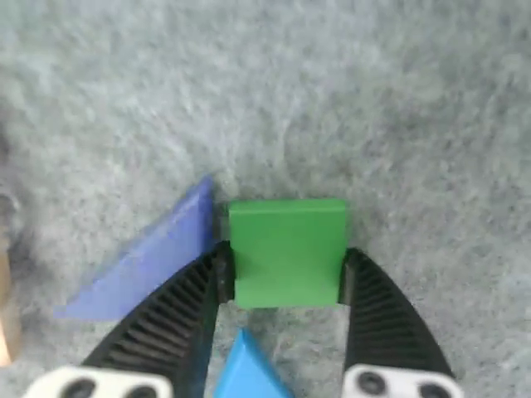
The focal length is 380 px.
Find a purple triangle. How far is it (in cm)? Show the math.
Position in the image: (145, 260)
Edge pixels: (87, 319), (213, 207)
Size in the image = √((213 − 87)² + (319 − 207)²) = 169 px
Physical size ≈ 5.6 cm
Depth = focal length × physical size / size in the image = 380 × 5.6 / 169 = 12.6 cm
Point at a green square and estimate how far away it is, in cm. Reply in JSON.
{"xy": [287, 249], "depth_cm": 11.2}
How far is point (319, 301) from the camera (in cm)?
11.8
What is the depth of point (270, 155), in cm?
11.2
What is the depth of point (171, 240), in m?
0.12
